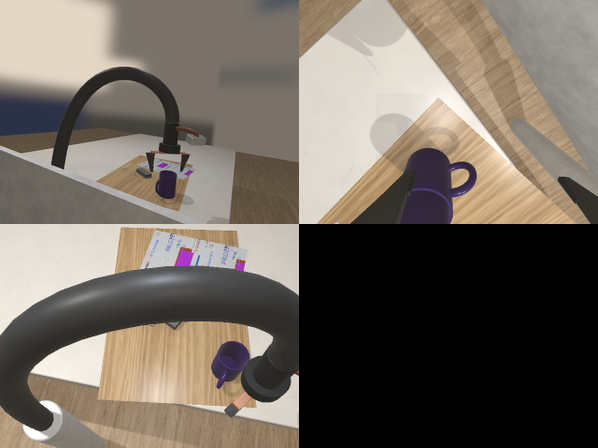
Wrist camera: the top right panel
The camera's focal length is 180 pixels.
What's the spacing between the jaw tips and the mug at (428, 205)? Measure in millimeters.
153 mm
